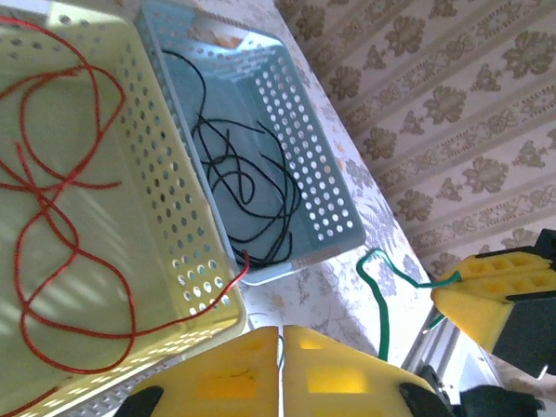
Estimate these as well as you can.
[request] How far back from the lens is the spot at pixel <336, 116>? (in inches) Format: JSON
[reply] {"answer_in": 26.9}
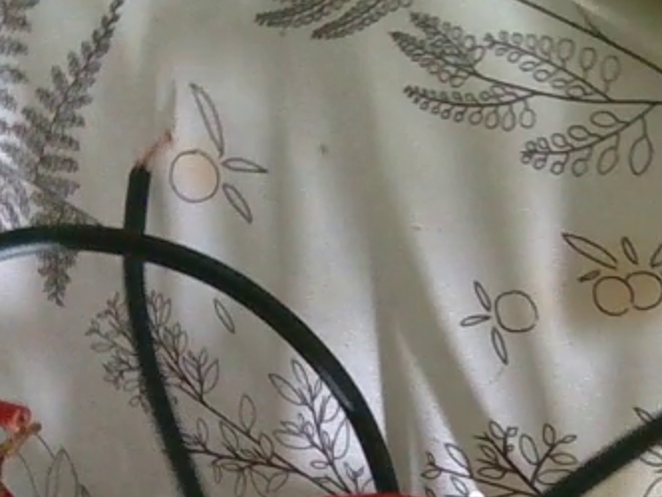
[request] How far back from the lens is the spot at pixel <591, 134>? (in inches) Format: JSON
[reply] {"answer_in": 3.8}
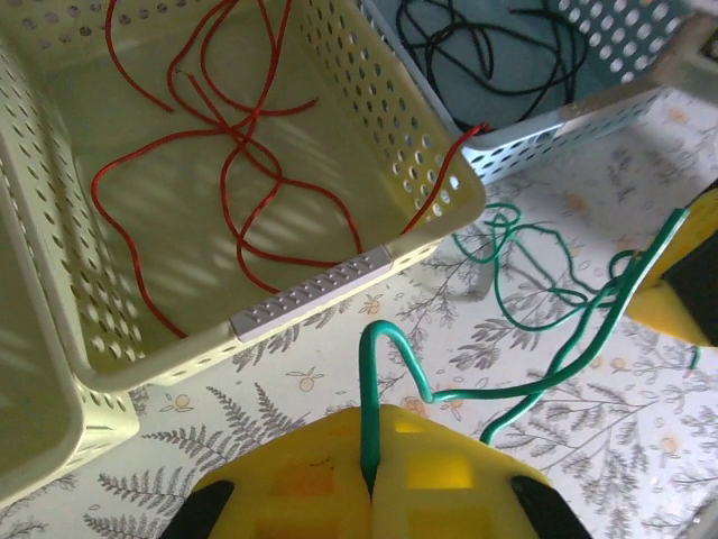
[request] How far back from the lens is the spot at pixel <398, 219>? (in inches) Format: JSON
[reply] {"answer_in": 12.0}
